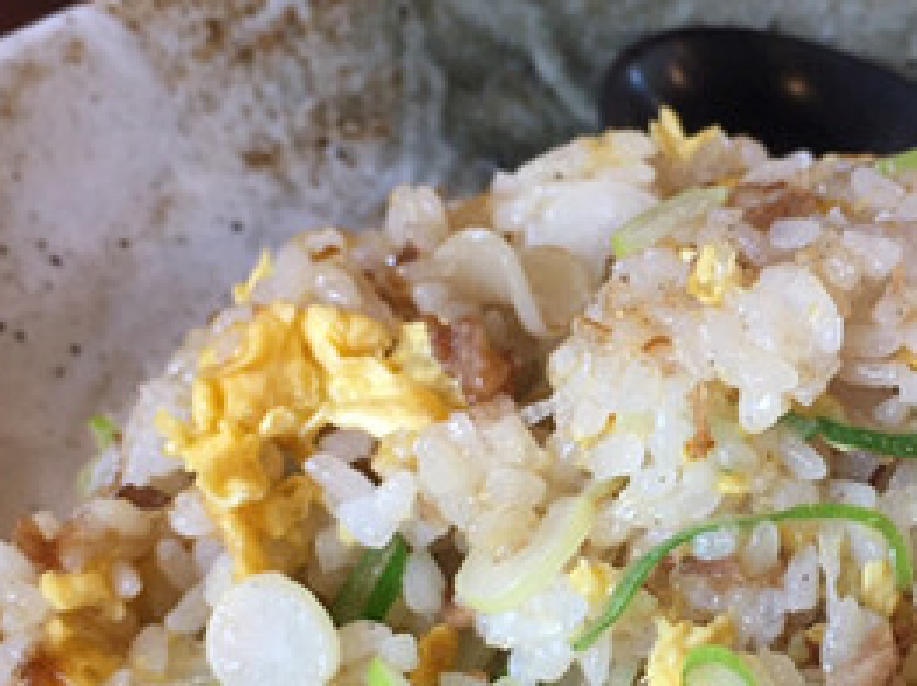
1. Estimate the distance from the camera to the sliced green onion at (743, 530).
27.3 centimeters
